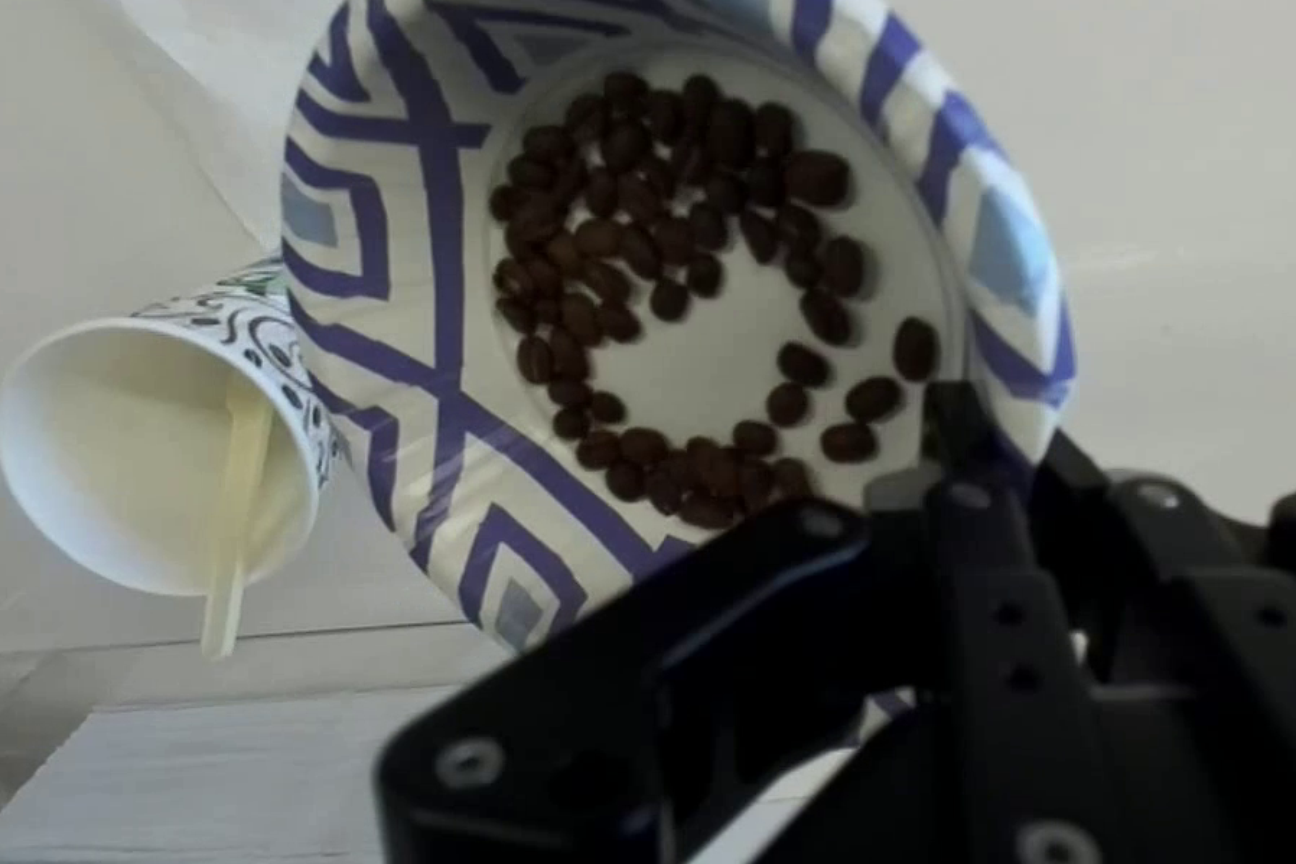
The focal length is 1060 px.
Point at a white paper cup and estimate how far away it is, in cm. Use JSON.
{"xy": [116, 390], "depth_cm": 33.7}
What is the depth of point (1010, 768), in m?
0.077
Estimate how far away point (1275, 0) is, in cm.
34.8
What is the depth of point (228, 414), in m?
0.371
